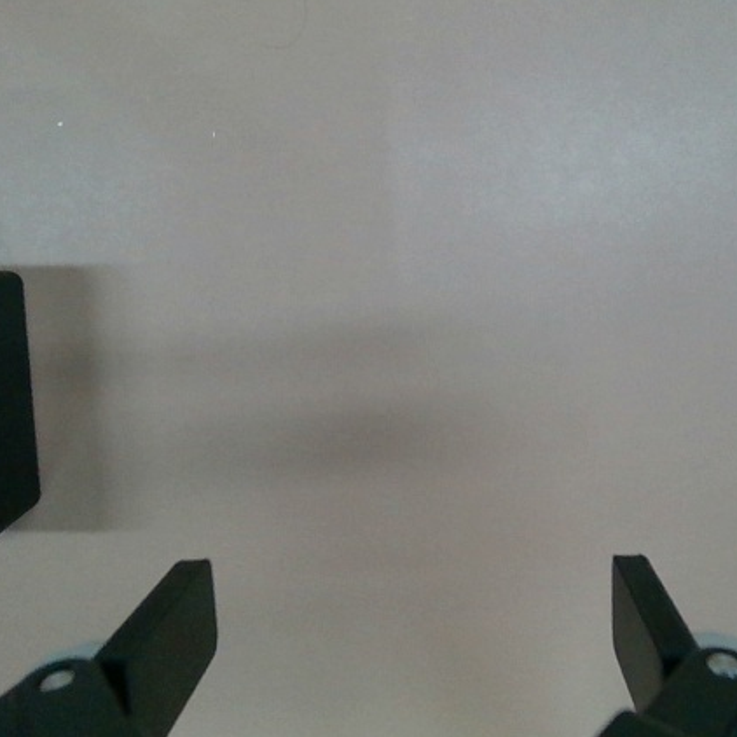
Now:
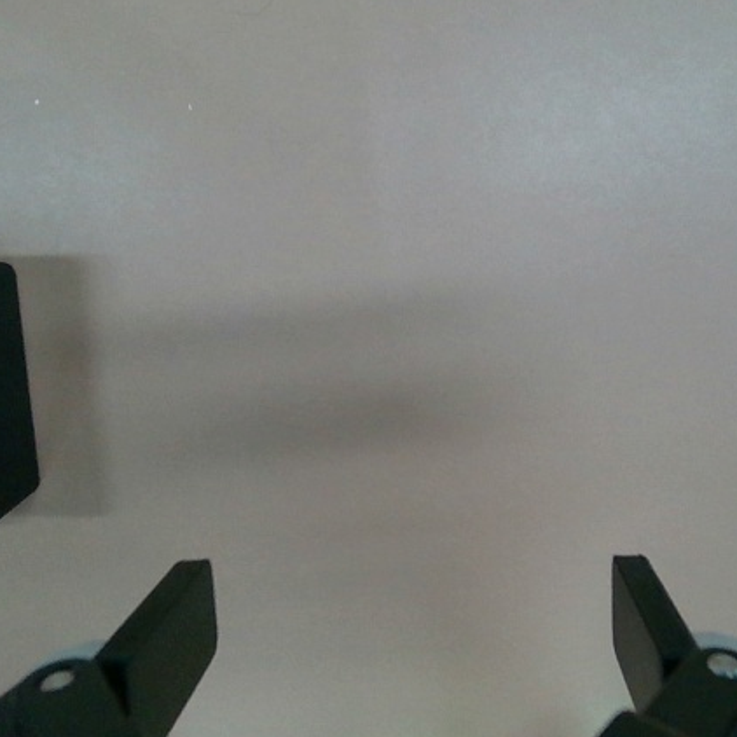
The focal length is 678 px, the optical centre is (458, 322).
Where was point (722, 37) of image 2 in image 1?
[732, 87]
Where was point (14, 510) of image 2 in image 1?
[16, 524]
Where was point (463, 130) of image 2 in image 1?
[482, 163]
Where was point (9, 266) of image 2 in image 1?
[18, 276]
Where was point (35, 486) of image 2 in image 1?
[36, 500]
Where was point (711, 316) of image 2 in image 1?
[715, 353]
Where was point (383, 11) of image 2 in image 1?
[409, 46]
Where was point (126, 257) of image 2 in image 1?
[141, 274]
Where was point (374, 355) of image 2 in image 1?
[384, 380]
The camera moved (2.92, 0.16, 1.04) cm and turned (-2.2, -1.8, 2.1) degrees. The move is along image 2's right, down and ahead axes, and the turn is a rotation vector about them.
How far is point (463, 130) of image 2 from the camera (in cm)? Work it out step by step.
In image 1: (482, 163)
Lens distortion: small
Corrected for the turn = (482, 163) rotated by (2.2, 1.8, -2.1) degrees = (497, 134)
Parallax in x = 497 - 463 = 34 px
Pixels from centre = 497 - 458 = 39 px
Depth = (focal length · move right - pixels from centre · move ahead) / parallax = (678 · 2.92 - 39 · 1.04) / 34 = (1979.76 - 40.56) / 34 = 1939.2 / 34 = 57.0 cm
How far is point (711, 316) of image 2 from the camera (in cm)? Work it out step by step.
In image 1: (715, 353)
Lens distortion: small
Corrected for the turn = (715, 353) rotated by (2.2, 1.8, -2.1) degrees = (740, 317)
Parallax in x = 740 - 711 = 29 px
Pixels from centre = 740 - 458 = 282 px
Depth = (focal length · move right - pixels from centre · move ahead) / parallax = (678 · 2.92 - 282 · 1.04) / 29 = (1979.76 - 293.28) / 29 = 1686.48 / 29 = 58.2 cm
